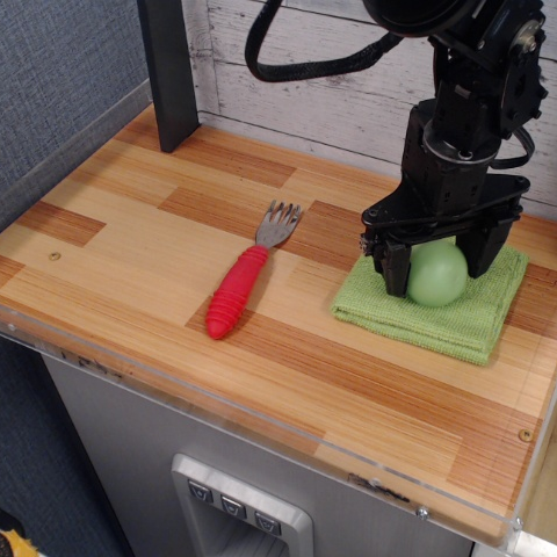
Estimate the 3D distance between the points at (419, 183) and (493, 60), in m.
0.111
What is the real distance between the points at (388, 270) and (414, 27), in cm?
17.8
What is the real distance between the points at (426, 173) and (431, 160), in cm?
1.1
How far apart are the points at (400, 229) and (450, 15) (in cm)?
16.7
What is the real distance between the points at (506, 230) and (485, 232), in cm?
1.3
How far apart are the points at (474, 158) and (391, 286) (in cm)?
10.1
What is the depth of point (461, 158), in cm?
35.5
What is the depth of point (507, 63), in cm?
30.6
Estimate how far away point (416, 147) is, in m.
0.393
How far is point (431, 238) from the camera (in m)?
0.416
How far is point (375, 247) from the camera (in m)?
0.405
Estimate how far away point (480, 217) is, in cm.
41.7
